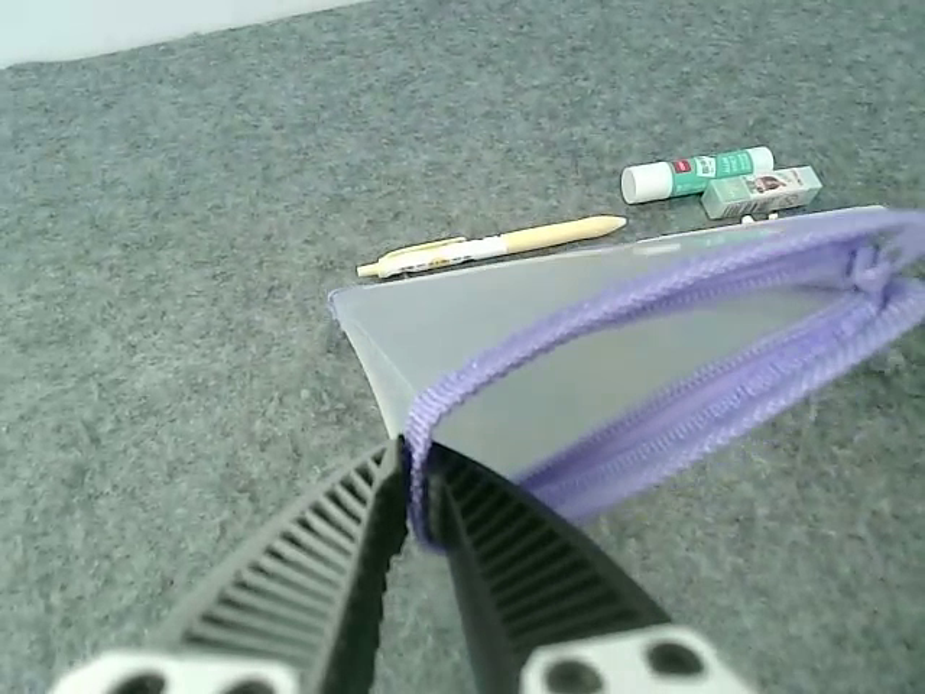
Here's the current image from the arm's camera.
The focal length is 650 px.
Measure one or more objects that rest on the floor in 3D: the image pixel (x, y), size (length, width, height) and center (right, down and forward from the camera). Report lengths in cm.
- glue stick: [640, 184], [8.2, 1.8, 1.6], [12.9, -9.2, 36.1] cm

